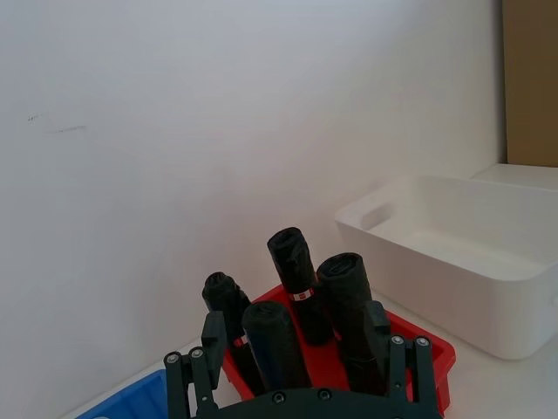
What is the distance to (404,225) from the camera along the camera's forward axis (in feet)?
2.021

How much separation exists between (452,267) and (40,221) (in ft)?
1.551

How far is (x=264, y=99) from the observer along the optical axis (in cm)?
52.6

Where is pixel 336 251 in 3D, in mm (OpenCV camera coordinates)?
(106, 89, 650)

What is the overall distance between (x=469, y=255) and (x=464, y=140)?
0.344m

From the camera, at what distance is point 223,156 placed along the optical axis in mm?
511

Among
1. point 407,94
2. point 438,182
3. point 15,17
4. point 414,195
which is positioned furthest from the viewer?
point 407,94

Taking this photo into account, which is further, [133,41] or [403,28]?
[403,28]

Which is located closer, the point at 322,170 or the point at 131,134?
the point at 131,134

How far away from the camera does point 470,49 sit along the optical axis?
0.725 metres

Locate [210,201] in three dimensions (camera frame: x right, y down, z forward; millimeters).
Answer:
(-105, -5, 513)

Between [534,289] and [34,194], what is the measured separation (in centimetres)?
53.8

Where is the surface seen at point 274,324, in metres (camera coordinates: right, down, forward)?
(-0.005, 0.095, 0.274)

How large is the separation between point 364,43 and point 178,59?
0.327 meters

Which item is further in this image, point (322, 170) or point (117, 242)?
point (322, 170)

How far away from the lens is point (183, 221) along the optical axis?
0.498 m

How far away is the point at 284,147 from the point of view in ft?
1.829

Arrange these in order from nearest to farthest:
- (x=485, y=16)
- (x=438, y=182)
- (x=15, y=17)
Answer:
(x=15, y=17) < (x=438, y=182) < (x=485, y=16)

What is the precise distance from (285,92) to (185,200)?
0.747ft

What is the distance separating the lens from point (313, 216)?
60.9 cm

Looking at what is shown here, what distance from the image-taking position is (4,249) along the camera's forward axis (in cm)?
40.0

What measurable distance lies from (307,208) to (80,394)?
1.414ft

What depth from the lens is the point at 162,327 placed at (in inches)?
20.06
